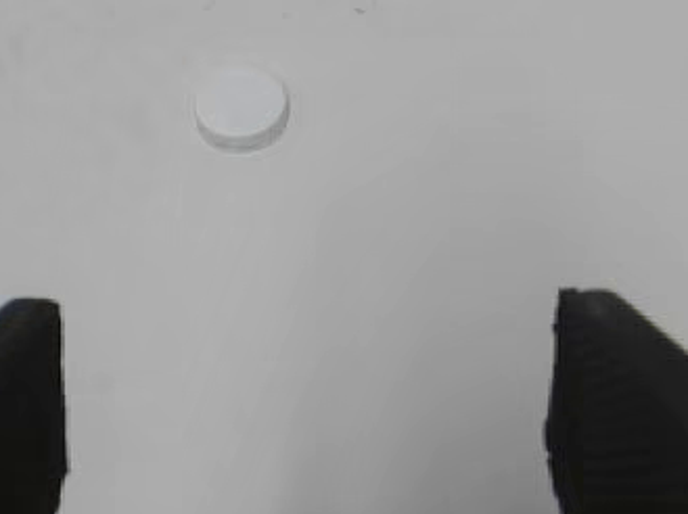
Query: the round white cap located at (x=239, y=101) broader than 20 millimeters
A) Yes B) No
Result: A
Query: What's the camera's distance to the round white cap located at (x=239, y=101)?
A) 941 millimeters B) 434 millimeters
Result: B
